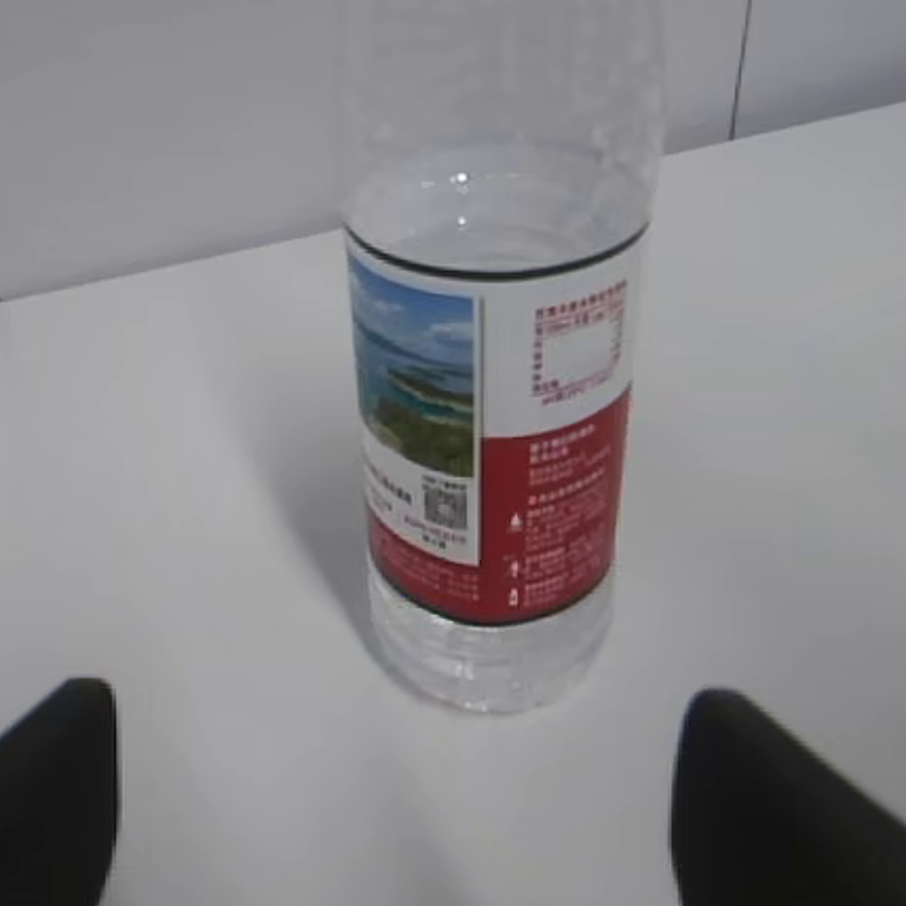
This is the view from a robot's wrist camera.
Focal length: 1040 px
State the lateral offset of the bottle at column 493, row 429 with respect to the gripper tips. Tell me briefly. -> Probably 0.018 metres right.
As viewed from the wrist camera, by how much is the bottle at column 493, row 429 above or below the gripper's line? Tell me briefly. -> The bottle at column 493, row 429 is 0.005 metres up.
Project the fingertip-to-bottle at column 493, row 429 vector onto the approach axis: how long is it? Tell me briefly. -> Approx. 0.089 metres.
